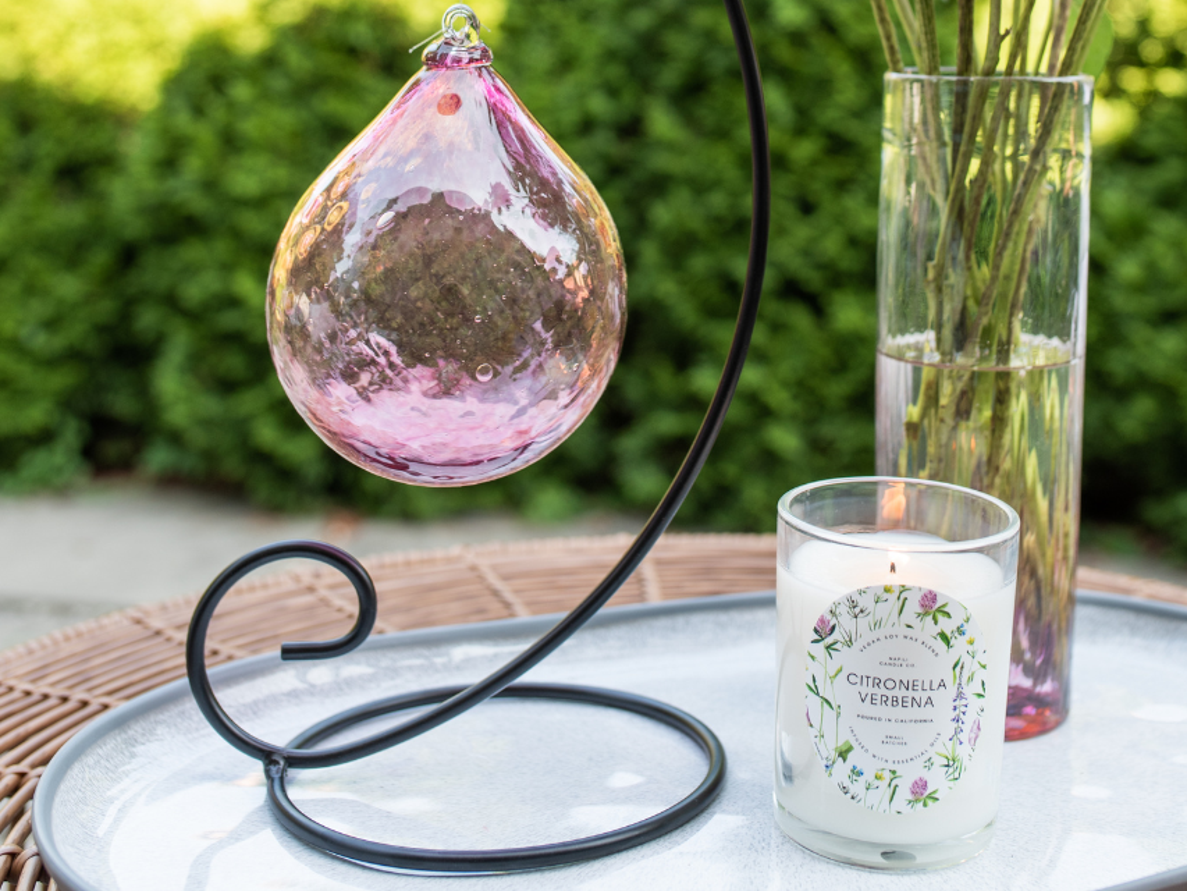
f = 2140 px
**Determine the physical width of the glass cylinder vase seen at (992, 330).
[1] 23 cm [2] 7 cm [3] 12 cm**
[2]

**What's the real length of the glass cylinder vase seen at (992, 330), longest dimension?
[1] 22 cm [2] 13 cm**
[1]

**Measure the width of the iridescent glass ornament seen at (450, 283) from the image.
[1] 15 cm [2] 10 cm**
[2]

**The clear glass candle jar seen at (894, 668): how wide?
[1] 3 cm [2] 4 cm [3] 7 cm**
[3]

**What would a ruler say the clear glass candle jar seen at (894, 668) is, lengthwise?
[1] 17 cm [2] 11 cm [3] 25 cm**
[2]

